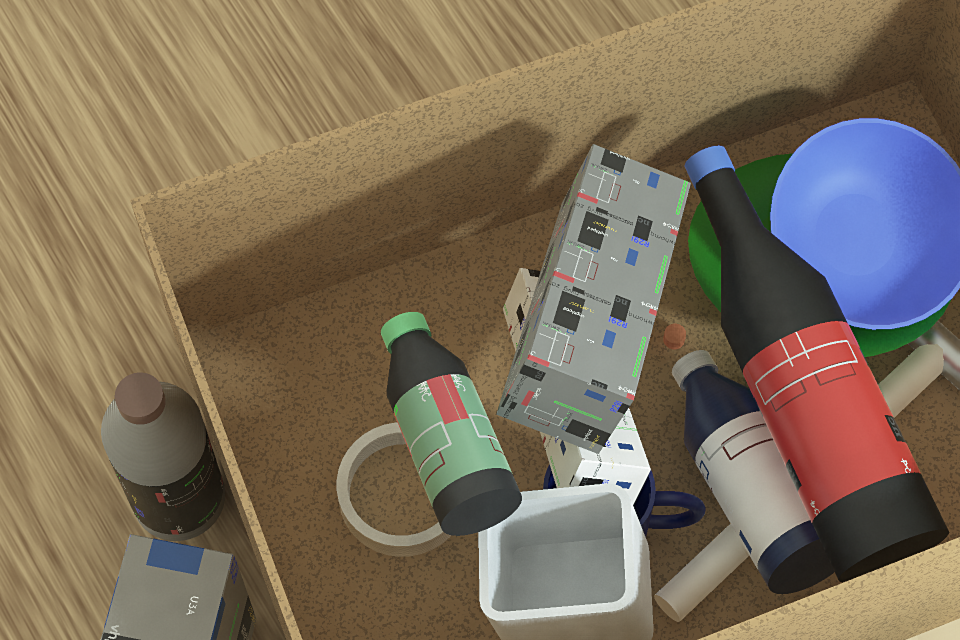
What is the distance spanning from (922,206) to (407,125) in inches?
15.52

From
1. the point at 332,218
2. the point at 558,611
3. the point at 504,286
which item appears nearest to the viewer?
the point at 558,611

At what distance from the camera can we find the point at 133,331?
5.154 ft

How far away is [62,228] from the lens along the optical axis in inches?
63.16

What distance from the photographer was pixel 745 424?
1.449 m

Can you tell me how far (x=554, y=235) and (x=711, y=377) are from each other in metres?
0.158

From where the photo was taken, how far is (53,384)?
1.554m

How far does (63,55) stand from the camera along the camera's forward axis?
5.459 ft

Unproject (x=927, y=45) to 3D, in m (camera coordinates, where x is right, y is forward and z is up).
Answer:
(0.333, 1.603, 0.204)

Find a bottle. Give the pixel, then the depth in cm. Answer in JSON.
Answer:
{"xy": [163, 458], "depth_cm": 137.5}

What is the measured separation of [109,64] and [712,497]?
571 millimetres

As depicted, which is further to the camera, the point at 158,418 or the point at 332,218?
the point at 332,218

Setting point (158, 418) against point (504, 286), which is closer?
point (158, 418)

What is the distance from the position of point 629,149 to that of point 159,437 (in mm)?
423

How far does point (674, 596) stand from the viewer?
1.462 metres

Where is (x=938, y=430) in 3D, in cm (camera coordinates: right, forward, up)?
(32.7, 153.7, -7.9)

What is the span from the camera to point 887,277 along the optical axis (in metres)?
1.546

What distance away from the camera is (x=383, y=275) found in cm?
158.6
